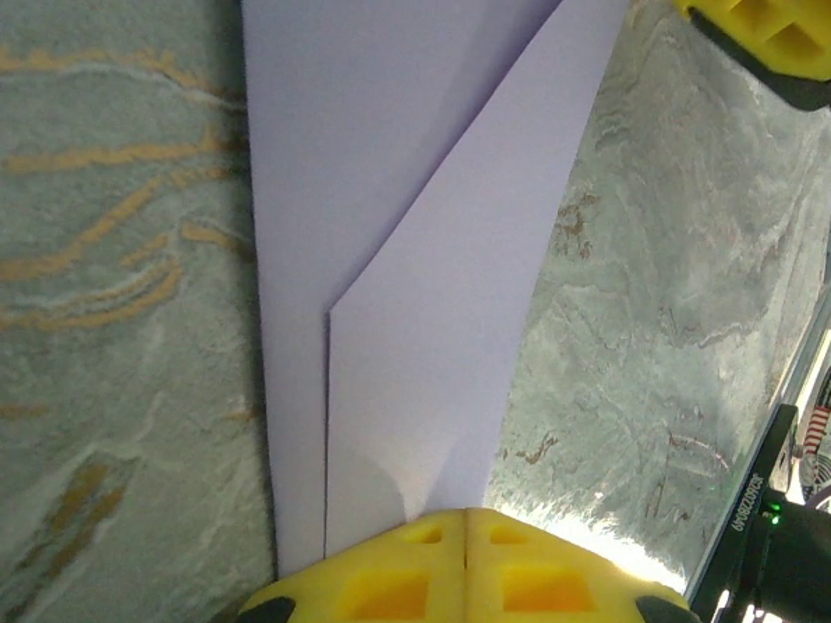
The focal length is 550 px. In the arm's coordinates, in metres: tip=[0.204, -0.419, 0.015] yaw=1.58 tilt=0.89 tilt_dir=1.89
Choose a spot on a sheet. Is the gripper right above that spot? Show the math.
Sheet: at (418, 280)
Where the gripper would land: (437, 529)
Offset right in the image: about -0.008 m
Offset up in the image: about 0.045 m
Image right, in the arm's axes = (cos(yaw), sin(yaw)) = (cos(1.58), sin(1.58)) = (-0.009, 1.000)
Image up, in the arm's axes = (-sin(yaw), cos(yaw)) = (-1.000, -0.009)
Move = offset right * image right + offset up * image up = -0.008 * (-0.009, 1.000) + 0.045 * (-1.000, -0.009) = (-0.045, -0.008) m
Goal = tip + move = (0.204, -0.419) + (-0.045, -0.008) = (0.159, -0.427) m
Distance to move = sqrt((-0.045)^2 + (-0.008)^2) = 0.046 m
Lined up (within 0.02 m)? 0.046 >= 0.02, so no
